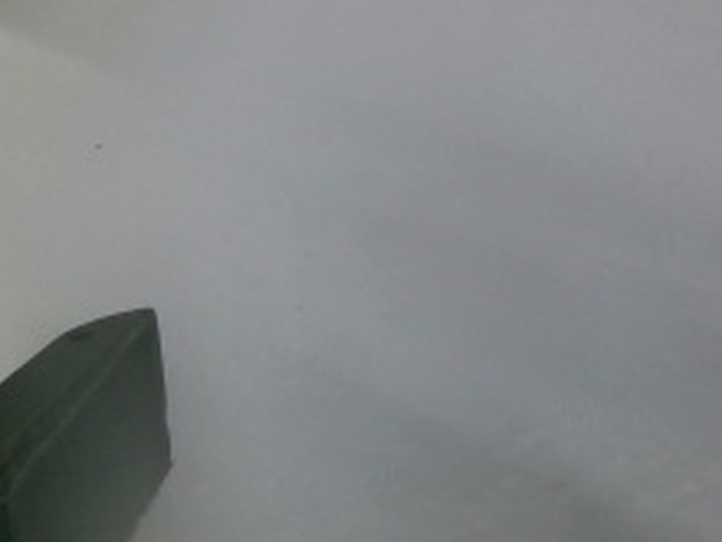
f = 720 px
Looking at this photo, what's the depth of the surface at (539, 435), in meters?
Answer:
0.139
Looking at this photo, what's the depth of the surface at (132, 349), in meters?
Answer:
0.086
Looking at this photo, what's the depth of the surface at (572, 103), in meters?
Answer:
0.185
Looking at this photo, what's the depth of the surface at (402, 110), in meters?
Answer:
0.187
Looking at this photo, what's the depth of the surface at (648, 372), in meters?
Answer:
0.144
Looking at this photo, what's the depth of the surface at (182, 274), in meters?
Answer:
0.165
